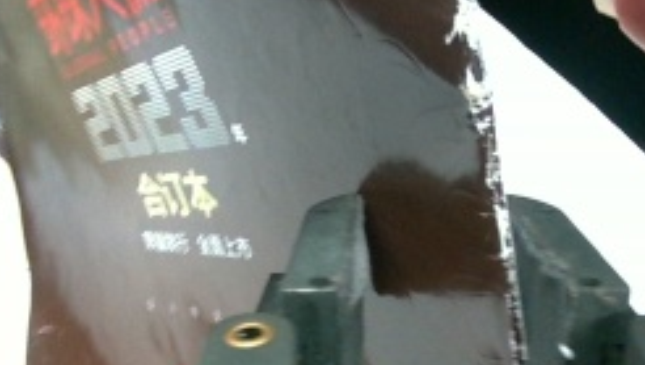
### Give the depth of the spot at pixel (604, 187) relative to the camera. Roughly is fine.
16 in

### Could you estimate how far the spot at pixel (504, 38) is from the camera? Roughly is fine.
21 in

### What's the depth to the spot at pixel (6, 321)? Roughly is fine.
11 in

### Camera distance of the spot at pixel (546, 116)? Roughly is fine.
18 in

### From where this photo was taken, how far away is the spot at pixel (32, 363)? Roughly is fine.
10 in

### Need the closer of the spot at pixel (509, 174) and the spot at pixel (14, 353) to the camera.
The spot at pixel (14, 353)

